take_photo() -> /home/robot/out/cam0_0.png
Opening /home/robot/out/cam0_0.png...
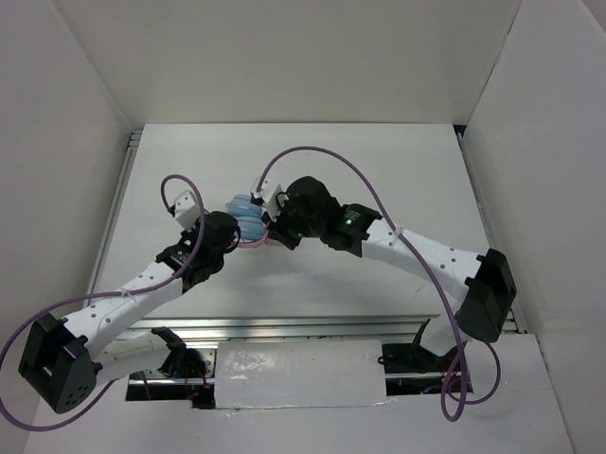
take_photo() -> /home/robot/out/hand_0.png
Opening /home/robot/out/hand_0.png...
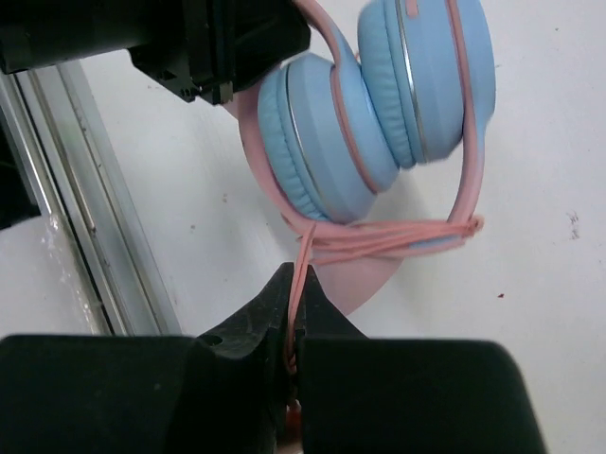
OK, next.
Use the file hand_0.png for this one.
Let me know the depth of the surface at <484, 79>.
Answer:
15.6 centimetres
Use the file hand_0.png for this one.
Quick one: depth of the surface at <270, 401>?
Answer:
6.1 centimetres
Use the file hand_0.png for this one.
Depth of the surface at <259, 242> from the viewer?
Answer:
35.0 centimetres
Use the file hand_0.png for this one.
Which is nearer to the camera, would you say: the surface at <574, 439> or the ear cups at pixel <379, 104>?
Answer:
the ear cups at pixel <379, 104>
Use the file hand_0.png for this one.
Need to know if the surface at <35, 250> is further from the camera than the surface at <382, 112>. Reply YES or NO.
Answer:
YES
